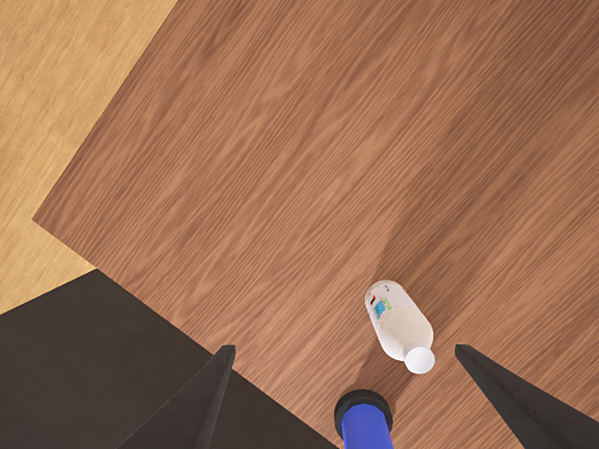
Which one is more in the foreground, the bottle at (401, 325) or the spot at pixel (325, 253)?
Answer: the bottle at (401, 325)
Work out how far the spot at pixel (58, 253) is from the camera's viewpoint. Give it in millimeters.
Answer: approximately 1390 mm
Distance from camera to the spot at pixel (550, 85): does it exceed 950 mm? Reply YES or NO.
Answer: NO
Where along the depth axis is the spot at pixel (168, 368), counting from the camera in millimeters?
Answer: approximately 827 mm
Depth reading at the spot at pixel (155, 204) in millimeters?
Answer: approximately 495 mm
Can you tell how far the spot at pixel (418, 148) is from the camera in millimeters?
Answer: approximately 470 mm
